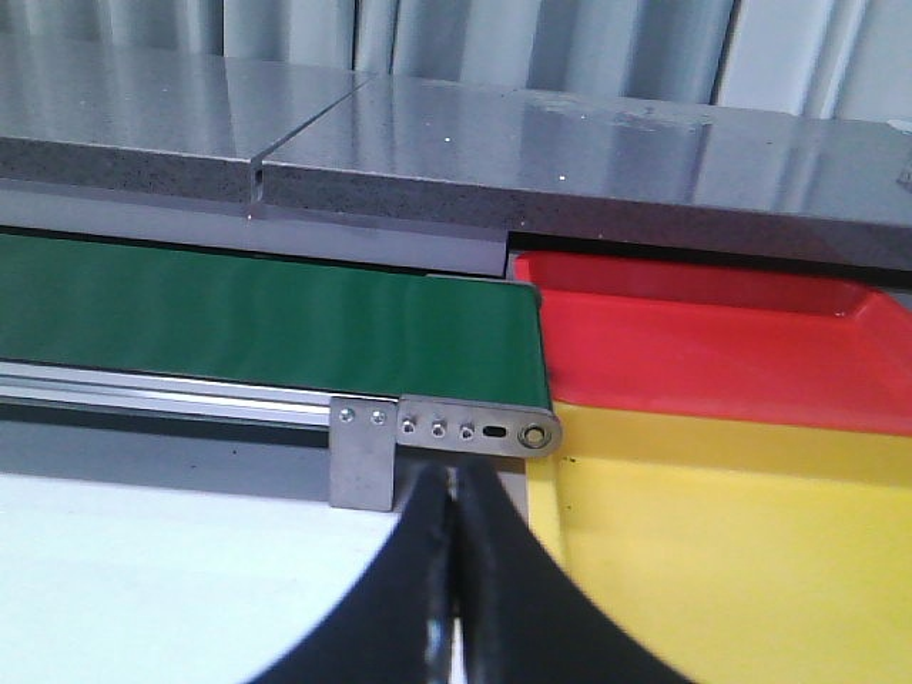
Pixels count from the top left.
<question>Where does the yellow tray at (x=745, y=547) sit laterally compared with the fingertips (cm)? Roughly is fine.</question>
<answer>right 15</answer>
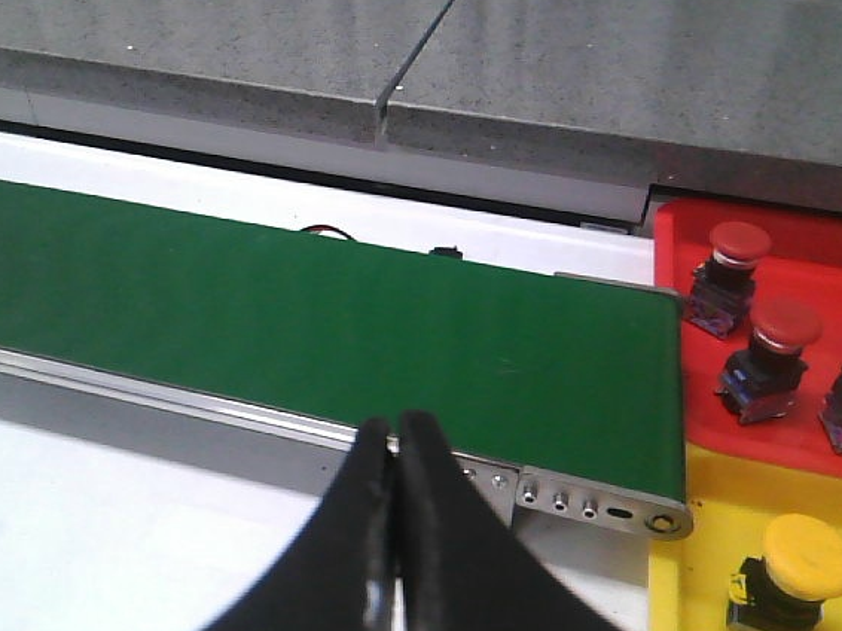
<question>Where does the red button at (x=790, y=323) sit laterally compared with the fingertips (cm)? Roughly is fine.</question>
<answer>right 22</answer>
